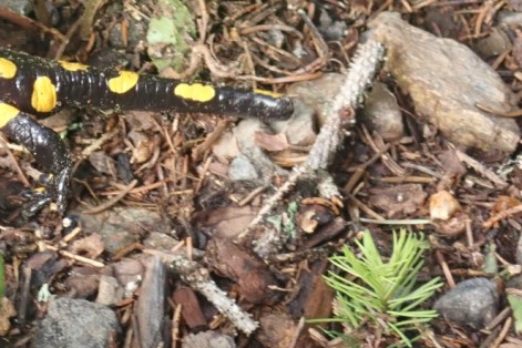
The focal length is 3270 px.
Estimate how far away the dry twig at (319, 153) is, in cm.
87.8
